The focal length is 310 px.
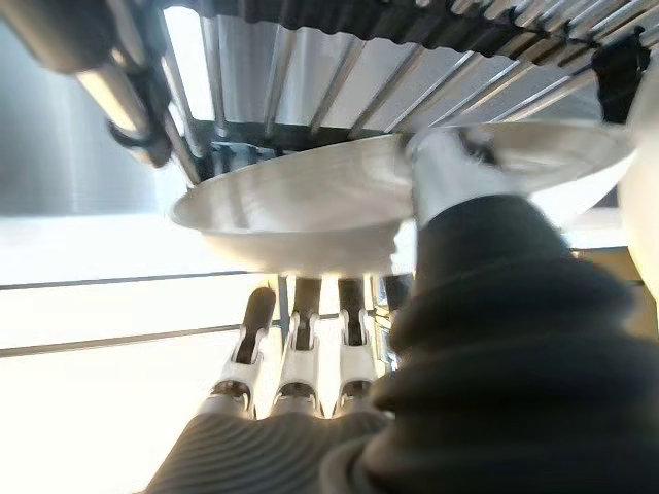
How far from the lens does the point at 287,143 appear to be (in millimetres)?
239

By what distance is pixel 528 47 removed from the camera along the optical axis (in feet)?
0.498

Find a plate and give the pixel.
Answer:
[341,201]

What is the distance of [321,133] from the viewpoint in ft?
0.764

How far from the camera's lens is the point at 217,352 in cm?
33.5

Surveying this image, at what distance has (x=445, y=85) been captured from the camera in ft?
0.619

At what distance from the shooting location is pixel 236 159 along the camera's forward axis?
0.771 ft
